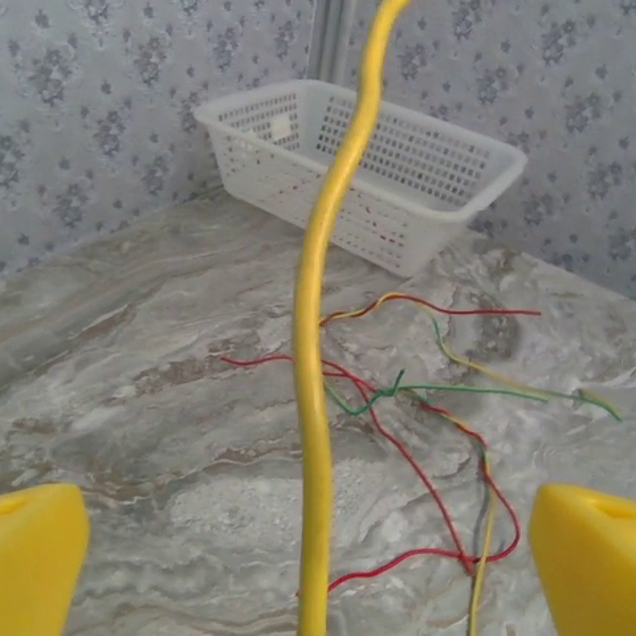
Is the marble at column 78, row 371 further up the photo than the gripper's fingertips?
yes
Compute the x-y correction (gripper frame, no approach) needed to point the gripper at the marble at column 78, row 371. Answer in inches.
7.2 inches left and 5.8 inches down
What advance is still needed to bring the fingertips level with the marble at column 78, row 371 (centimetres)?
28.8 centimetres
